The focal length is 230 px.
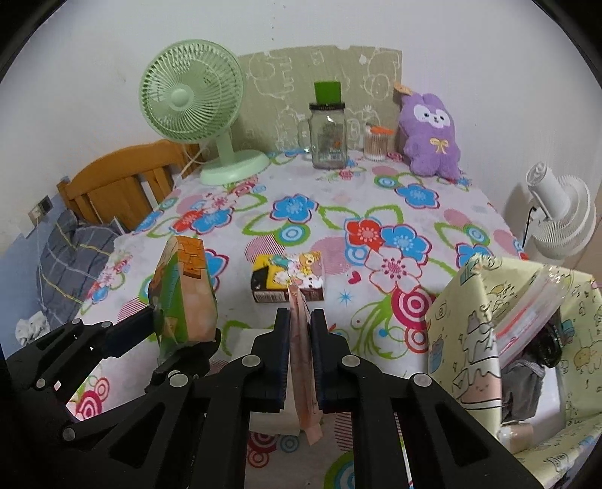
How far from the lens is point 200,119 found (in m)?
0.327

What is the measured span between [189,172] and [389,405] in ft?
2.288

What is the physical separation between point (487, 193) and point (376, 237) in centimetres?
57.3

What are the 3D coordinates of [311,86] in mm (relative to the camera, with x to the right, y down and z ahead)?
(30, -407, 439)

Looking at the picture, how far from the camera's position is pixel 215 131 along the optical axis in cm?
36.6

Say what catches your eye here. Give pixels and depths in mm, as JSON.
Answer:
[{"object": "white folded tissue", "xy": [240, 338], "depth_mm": 200}, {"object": "pale yellow printed fabric bin", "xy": [470, 331], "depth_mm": 101}, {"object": "purple plush toy", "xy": [432, 138], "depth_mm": 368}, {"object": "yellow cartoon tissue pack", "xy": [287, 276], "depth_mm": 225}, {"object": "thin pink wipes pack", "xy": [301, 357], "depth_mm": 112}]

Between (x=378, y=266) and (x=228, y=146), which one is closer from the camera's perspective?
(x=378, y=266)

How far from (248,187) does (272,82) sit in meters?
0.288

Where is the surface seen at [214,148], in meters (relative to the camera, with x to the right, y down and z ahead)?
(-0.241, -0.313, 0.579)

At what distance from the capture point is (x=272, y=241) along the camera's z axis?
0.302 m

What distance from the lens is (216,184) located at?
45.8 centimetres

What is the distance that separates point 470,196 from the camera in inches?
13.80

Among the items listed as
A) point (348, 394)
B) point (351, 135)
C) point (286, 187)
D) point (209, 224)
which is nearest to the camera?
point (348, 394)

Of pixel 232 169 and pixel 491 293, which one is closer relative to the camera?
pixel 491 293

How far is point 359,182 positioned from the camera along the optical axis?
39.9 cm

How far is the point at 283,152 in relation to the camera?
552mm

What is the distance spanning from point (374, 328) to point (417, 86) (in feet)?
1.817

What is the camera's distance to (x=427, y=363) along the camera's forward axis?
16.6cm
